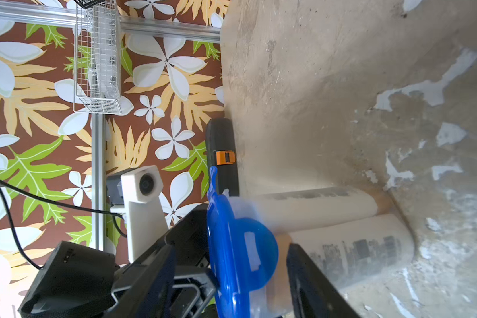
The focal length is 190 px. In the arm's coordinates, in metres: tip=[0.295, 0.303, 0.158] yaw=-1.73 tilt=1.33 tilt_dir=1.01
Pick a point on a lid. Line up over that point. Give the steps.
Lid: pixel (240, 240)
Going straight down, the gripper lands at: (439, 221)
Error right in the image ≈ -0.015 m
Error up in the image ≈ -0.002 m
Image right, in the arm's axes = (cos(yaw), sin(yaw)) = (cos(-1.73), sin(-1.73)) = (-0.159, -0.987)
Image up, in the arm's axes = (-sin(yaw), cos(yaw)) = (0.987, -0.159)
Move = error right · image right + error up · image up = -0.015 · (-0.159, -0.987) + (-0.002) · (0.987, -0.159) = (0.000, 0.015) m
New position = tip + move = (0.295, 0.303) + (0.000, 0.015) = (0.295, 0.318) m
Length of the move = √(0.000² + 0.015²) = 0.015 m
Lined up before the move (within 0.02 m)? 0.015 < 0.02, so yes
